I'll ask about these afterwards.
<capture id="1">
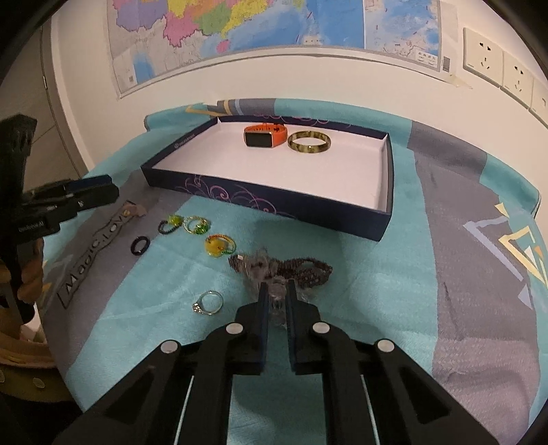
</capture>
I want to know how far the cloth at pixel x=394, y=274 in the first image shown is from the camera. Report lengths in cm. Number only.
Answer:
14.0
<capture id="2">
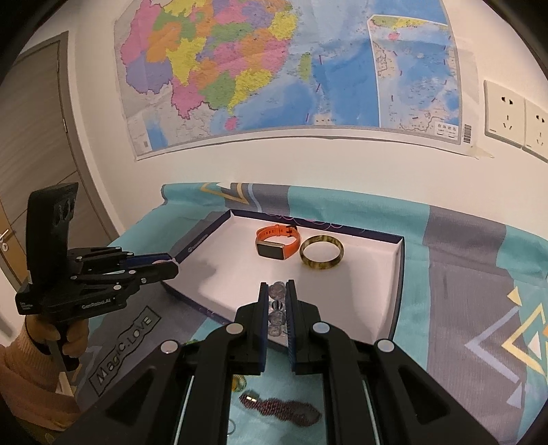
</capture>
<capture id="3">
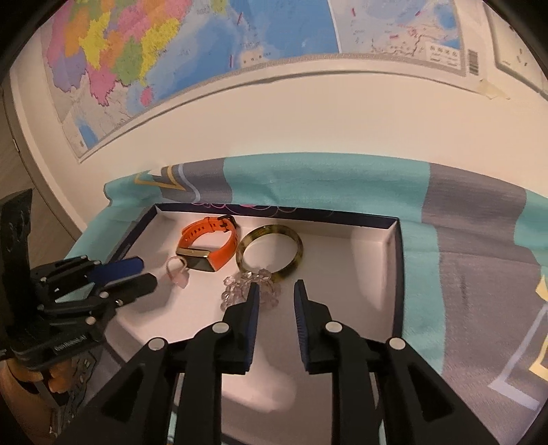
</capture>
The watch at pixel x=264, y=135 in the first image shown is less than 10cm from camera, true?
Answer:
No.
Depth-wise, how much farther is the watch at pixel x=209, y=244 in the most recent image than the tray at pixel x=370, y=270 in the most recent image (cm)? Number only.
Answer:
6.1
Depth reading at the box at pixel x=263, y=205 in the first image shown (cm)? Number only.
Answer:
18.9
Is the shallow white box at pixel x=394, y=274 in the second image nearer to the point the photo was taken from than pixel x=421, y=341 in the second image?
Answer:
No.
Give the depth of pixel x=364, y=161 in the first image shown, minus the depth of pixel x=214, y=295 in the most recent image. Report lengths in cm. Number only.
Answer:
6.7
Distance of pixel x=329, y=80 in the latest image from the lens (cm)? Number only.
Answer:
16.3
